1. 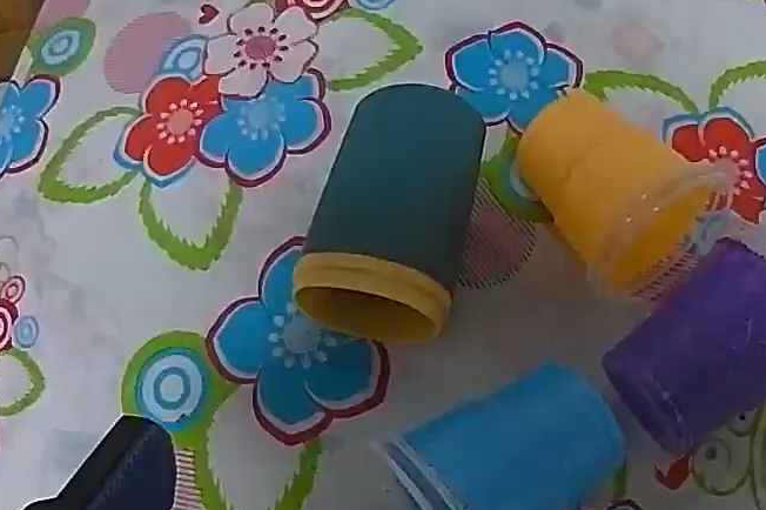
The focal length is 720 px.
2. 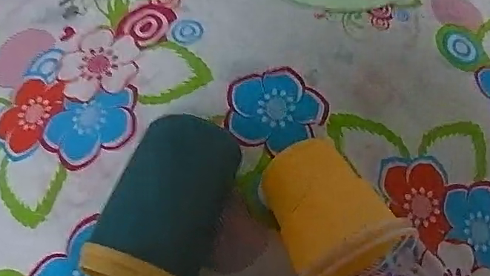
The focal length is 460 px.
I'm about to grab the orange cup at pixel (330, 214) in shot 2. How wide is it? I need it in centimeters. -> 6.0
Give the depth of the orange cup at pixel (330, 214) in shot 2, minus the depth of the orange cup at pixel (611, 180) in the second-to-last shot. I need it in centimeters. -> -5.7
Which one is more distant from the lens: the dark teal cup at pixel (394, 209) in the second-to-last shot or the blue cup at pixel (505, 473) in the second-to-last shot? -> dark teal cup
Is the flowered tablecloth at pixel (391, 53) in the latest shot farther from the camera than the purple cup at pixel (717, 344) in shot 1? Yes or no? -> Yes.
